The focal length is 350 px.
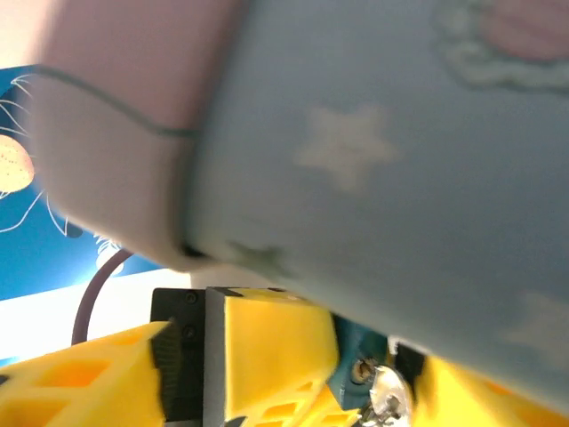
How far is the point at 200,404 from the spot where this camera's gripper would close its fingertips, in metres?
0.075

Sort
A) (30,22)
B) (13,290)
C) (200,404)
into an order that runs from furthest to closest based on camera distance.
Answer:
(13,290)
(30,22)
(200,404)

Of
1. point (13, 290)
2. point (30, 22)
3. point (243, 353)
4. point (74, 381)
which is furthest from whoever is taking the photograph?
point (13, 290)

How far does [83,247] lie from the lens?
67.9 cm

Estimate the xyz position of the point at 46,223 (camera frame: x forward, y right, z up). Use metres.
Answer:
(0.660, -0.450, -0.019)

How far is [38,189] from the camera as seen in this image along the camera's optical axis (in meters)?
0.643

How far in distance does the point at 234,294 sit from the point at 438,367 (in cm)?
6.8

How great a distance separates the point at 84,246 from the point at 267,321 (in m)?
0.697

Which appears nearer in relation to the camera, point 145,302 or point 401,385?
point 401,385

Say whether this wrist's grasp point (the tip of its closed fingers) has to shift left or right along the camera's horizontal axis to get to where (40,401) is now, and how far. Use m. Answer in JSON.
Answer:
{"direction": "left", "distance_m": 0.043}

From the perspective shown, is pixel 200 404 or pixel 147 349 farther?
pixel 200 404

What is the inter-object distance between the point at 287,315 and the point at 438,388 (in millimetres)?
42

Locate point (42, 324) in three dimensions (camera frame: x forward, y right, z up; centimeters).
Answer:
(70.5, -49.0, -22.6)

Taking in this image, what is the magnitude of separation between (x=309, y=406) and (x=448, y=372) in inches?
1.84

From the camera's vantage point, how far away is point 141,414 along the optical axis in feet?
0.227

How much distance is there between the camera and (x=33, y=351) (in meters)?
0.714

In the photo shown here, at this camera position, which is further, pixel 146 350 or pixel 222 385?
pixel 222 385

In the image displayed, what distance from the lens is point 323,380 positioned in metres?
0.088

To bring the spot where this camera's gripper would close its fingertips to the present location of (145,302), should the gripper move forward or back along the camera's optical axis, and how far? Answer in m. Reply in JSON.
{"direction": "forward", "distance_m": 0.573}

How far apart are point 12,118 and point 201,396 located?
0.682m

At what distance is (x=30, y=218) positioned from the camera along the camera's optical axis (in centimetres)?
65.3

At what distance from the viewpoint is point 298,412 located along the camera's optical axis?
9.8 centimetres

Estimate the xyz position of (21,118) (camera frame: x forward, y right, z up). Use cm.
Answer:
(60.7, -45.8, 16.6)

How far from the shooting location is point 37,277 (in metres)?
0.682

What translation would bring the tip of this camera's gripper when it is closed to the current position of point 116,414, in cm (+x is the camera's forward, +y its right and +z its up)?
(-3.4, -3.0, -0.1)

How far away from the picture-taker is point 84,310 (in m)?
0.169
